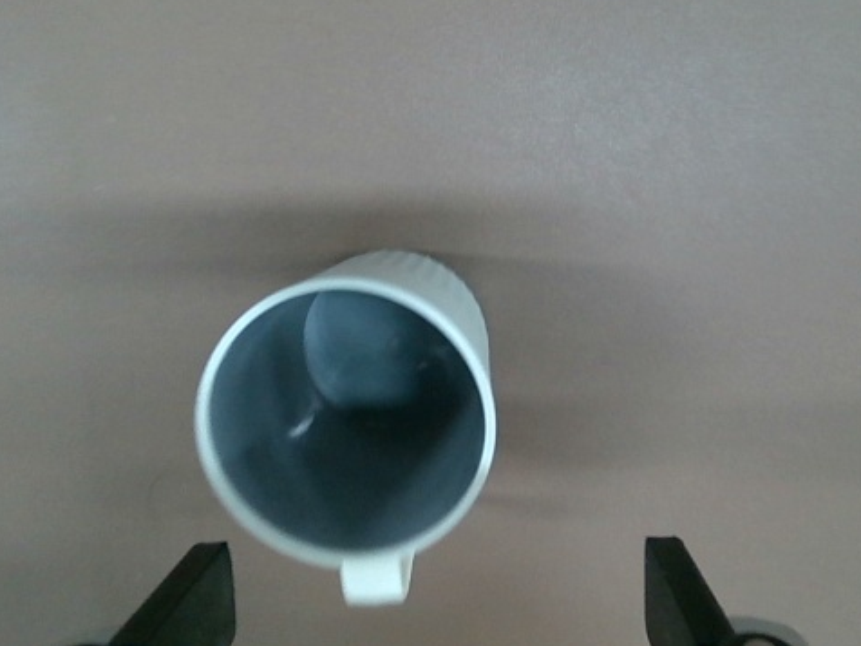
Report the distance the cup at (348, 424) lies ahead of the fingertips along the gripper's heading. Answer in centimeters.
12.5 cm more.
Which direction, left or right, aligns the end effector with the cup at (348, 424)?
From what I can see, left.
